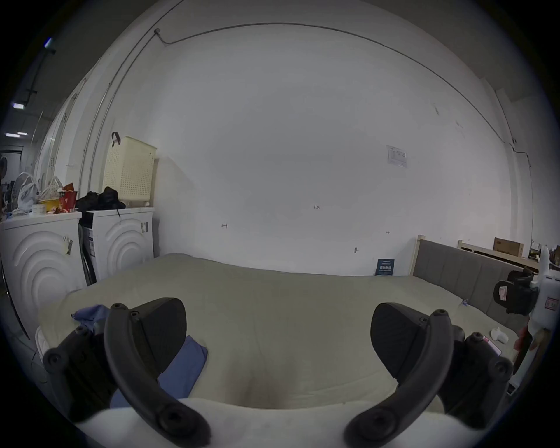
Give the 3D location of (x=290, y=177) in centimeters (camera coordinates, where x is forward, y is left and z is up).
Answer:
(110.8, -6.7, 32.4)

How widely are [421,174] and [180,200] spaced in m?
2.045

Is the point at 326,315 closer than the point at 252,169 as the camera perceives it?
Yes

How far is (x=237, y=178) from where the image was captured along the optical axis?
111.7cm

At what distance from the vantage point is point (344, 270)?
1158mm

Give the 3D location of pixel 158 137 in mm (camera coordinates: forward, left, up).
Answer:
(1092, 1099, 789)

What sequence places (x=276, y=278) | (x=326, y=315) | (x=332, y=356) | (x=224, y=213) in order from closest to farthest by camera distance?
(x=332, y=356) < (x=326, y=315) < (x=276, y=278) < (x=224, y=213)

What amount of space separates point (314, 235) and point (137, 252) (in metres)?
1.281

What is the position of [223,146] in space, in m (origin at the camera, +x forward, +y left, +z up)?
(1.094, 0.423, 0.583)

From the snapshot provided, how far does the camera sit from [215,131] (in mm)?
1083

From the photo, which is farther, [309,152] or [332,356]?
[309,152]

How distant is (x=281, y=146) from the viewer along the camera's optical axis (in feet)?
3.562

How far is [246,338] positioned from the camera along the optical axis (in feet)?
1.442

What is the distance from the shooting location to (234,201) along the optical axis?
1.134 meters

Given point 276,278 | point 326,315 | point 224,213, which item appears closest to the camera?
point 326,315

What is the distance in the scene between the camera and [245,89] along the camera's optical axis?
3.410ft

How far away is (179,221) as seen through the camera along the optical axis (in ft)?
3.803

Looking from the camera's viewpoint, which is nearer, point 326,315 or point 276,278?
point 326,315

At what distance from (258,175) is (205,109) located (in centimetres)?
76.6

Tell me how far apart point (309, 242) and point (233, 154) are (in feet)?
2.733

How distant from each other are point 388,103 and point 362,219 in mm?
1124

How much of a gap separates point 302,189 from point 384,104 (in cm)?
113.6

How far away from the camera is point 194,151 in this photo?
110.4 centimetres
